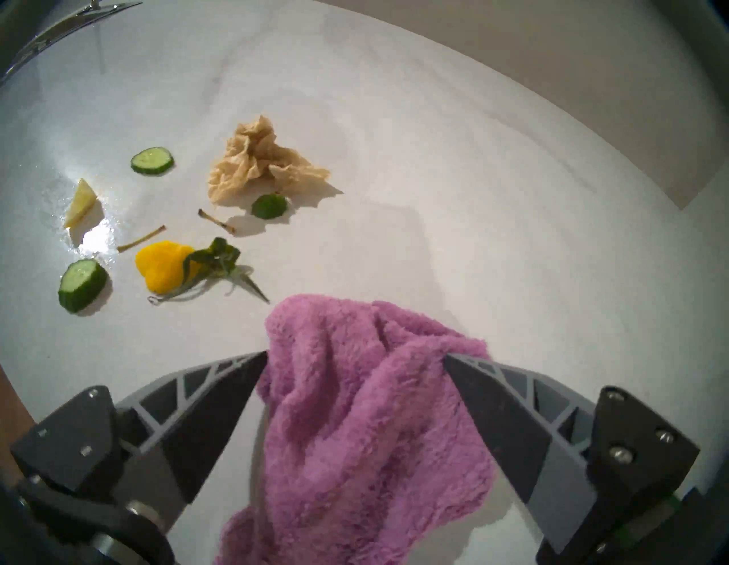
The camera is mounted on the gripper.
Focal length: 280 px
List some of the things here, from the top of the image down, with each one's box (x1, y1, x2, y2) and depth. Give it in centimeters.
- crumpled brown paper: [208, 116, 330, 204], 17.5 cm
- cucumber slice: [131, 147, 174, 175], 17.3 cm
- green leafy herb: [251, 193, 287, 220], 17.0 cm
- green leafy herb: [148, 237, 270, 305], 14.1 cm
- green leaf: [208, 237, 230, 257], 14.0 cm
- yellow vegetable piece: [135, 241, 201, 295], 13.0 cm
- green leaf: [220, 245, 241, 274], 14.2 cm
- green leaf: [182, 249, 218, 285], 13.8 cm
- green leaf: [229, 267, 270, 304], 14.7 cm

